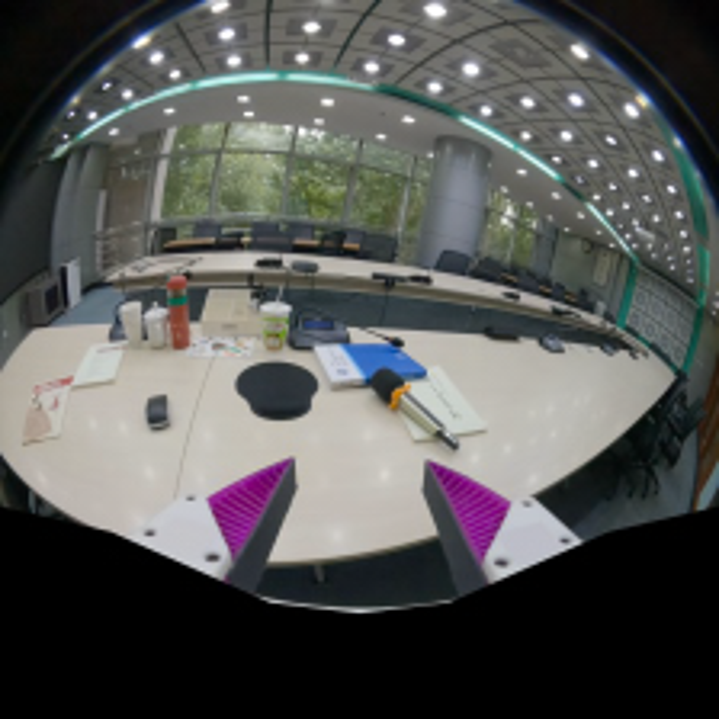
Query: Determine whether the red can @ <178, 322> is positioned farther from the camera than the small dark mouse @ <155, 412>.
Result: yes
Query: Identify whichever of the spot at pixel <370, 203> and the pale table @ <338, 467> lies farther from the camera.
Result: The spot at pixel <370, 203> sits farther back.
Query: Determine whether the spot at pixel <553, 258> is positioned farther from the camera than the spot at pixel <450, 380>.
Result: yes
Query: Find the distance between the spot at pixel <511, 380> and the camera.
Result: It's about 36 inches away.
Query: farther from camera: the spot at pixel <544, 158> or the spot at pixel <550, 406>?
Result: The spot at pixel <544, 158> is farther.
Query: Please tell me the depth of the spot at pixel <560, 415> as seen from the camera.
Result: Roughly 30 inches from the viewpoint.
